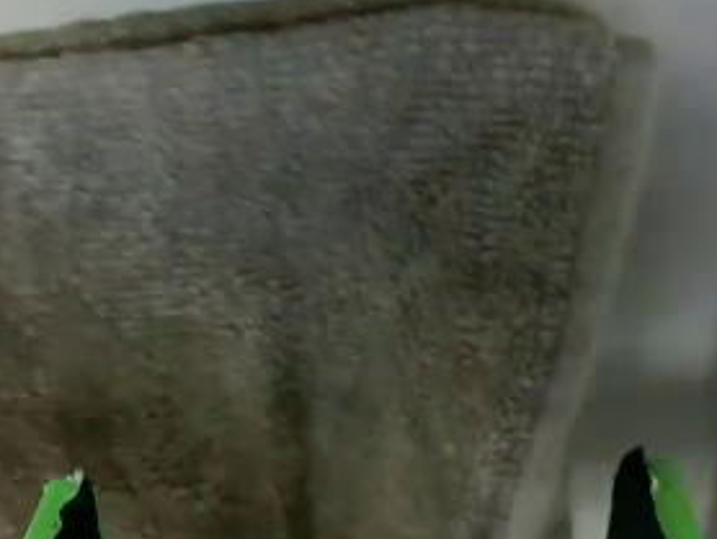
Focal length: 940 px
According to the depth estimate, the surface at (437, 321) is 13.7 centimetres from the camera.
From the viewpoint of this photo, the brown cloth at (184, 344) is 14.5 centimetres away.
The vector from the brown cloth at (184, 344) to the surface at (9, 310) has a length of 3.0 centimetres.
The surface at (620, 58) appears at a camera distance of 12.5 centimetres.
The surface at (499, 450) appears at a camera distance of 14.0 centimetres.
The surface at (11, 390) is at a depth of 15.0 centimetres.
